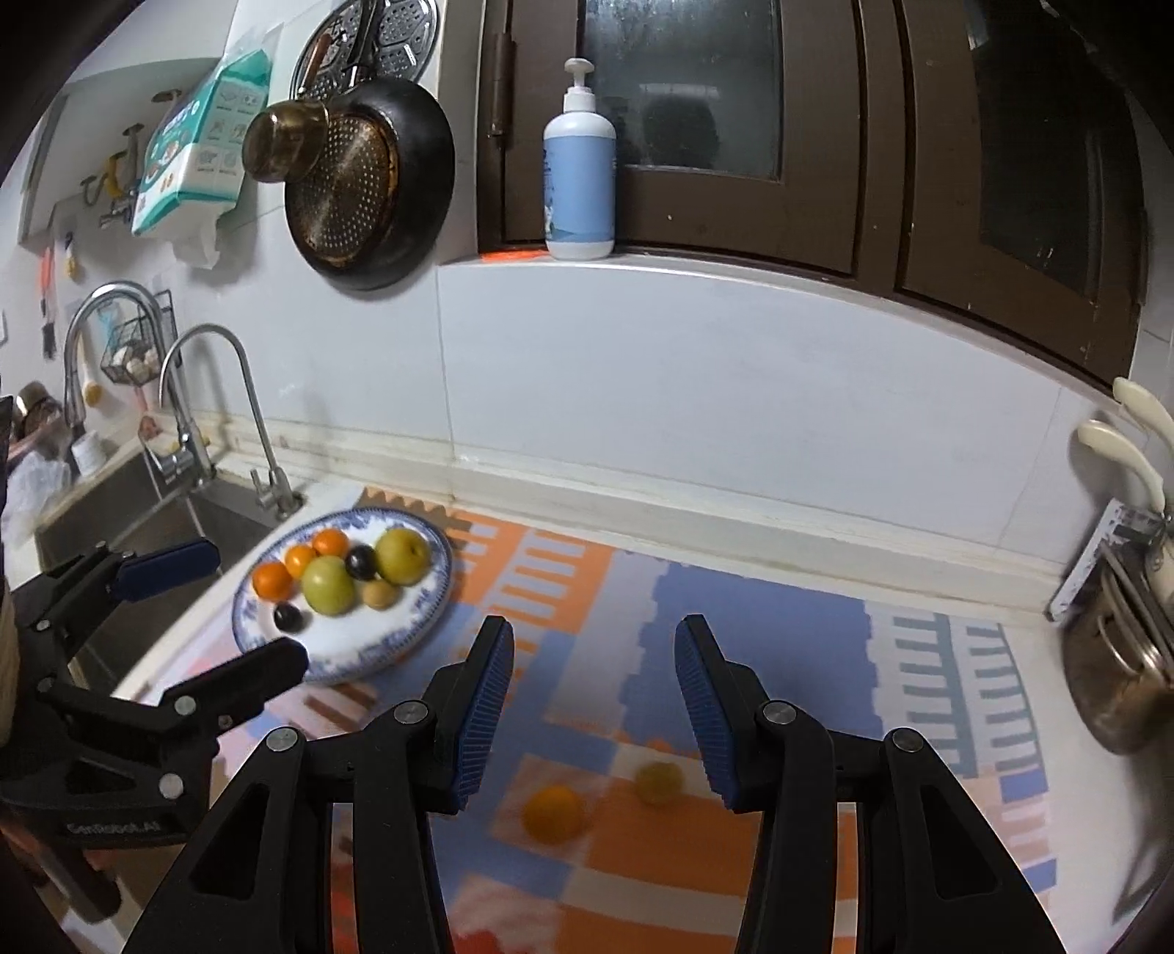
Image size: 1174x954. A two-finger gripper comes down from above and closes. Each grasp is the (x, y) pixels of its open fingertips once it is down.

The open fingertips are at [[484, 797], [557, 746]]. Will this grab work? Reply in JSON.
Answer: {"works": false, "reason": "misses"}

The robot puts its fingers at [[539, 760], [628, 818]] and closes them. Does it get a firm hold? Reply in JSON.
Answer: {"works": false, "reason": "slips"}

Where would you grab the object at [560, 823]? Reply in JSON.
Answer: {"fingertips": [[505, 825], [602, 811]]}

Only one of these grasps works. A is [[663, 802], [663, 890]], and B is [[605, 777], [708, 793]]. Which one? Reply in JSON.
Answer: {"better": "B", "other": "finger_hits_object"}

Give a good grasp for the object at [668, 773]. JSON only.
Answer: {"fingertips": [[619, 773], [694, 800]]}

